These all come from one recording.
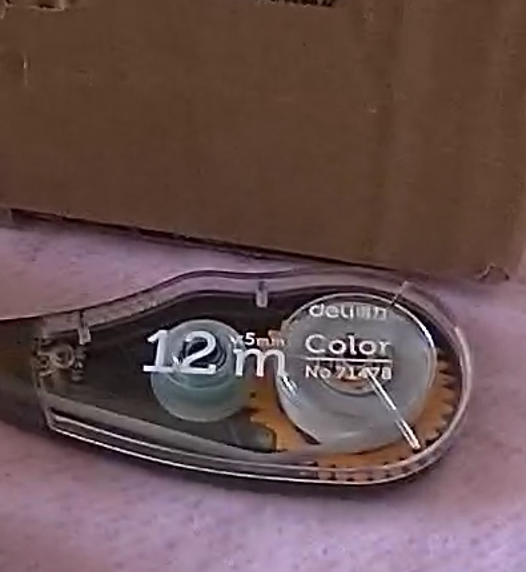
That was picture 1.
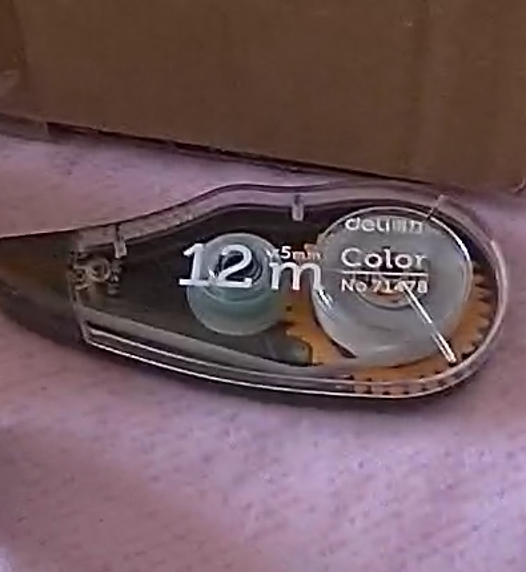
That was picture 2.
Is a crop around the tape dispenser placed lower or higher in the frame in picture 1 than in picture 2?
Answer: lower
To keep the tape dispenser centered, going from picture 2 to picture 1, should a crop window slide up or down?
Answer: down
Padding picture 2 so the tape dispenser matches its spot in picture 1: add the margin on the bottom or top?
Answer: top
